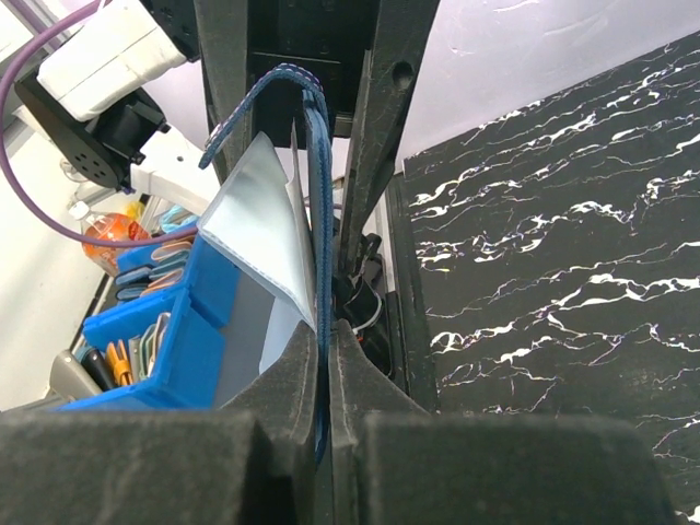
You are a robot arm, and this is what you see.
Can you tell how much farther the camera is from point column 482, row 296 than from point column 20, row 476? Approximately 51.2 cm.
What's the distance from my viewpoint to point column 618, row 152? Around 58.6 cm.
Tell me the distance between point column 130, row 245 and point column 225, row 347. The distance is about 23.5 cm.
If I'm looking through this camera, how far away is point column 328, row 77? 19.7 cm or so.
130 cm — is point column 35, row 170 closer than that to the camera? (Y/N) N
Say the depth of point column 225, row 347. Around 69.6 cm.
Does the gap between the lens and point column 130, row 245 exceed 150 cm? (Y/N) N
